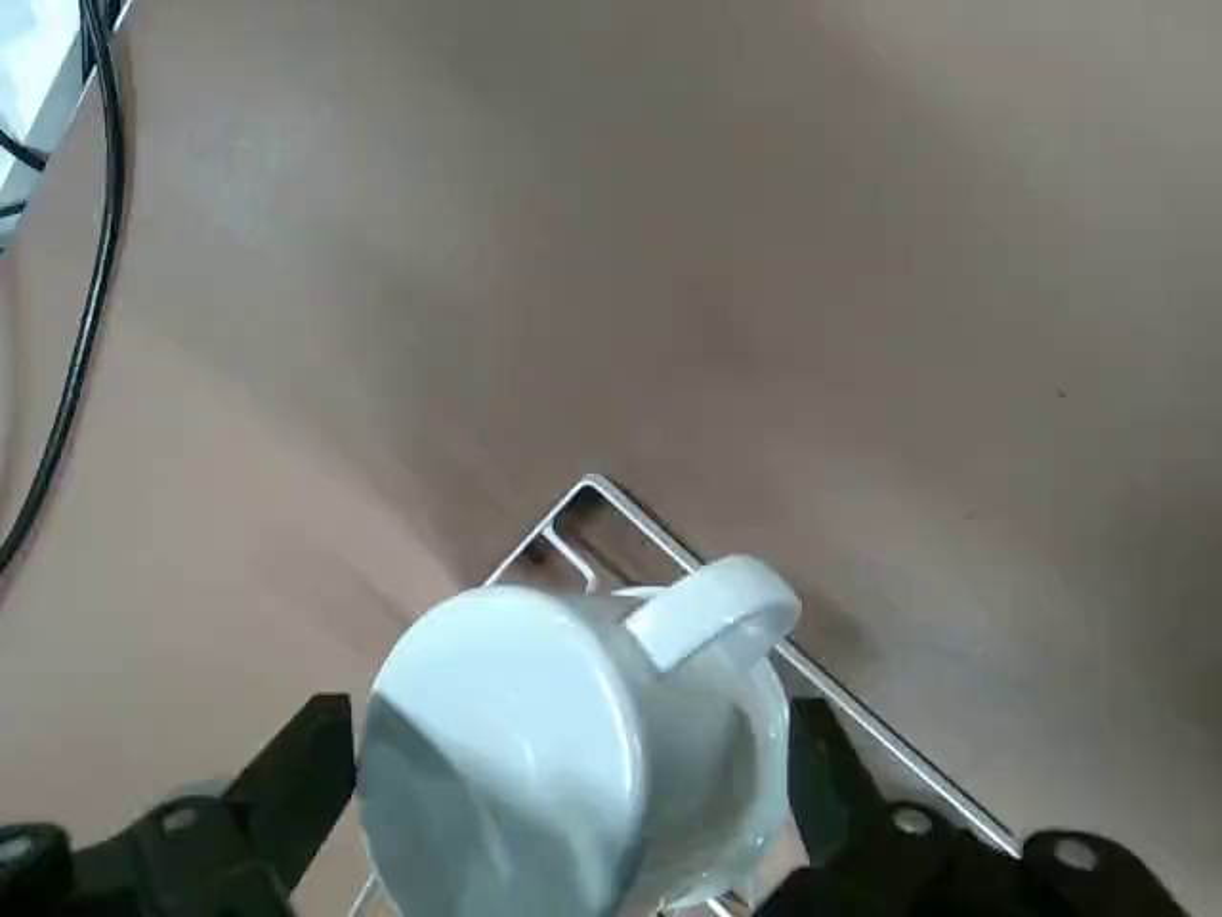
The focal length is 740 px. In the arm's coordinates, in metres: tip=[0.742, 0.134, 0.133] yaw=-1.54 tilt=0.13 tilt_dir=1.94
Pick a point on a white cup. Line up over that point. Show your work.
White cup: at (575, 753)
Where the gripper would land: (574, 709)
Offset right in the picture ≈ 0.007 m
Offset up in the picture ≈ 0.010 m, ignoring height (the point only appears below the landing spot because of the viewpoint)
Picture right, in the arm's axes = (cos(yaw), sin(yaw)) = (cos(-1.54), sin(-1.54)) = (0.031, -1.000)
Picture up, in the arm's axes = (-sin(yaw), cos(yaw)) = (1.000, 0.031)
Move = offset right × picture right + offset up × picture up = 0.007 × (0.031, -1.000) + 0.010 × (1.000, 0.031) = (0.010, -0.007) m
Goal = tip + move = (0.742, 0.134) + (0.010, -0.007) = (0.752, 0.127) m
Length of the move = √(0.010² + (-0.007)²) = 0.012 m
Lined up before the move (within 0.02 m)? 0.012 < 0.02, so yes
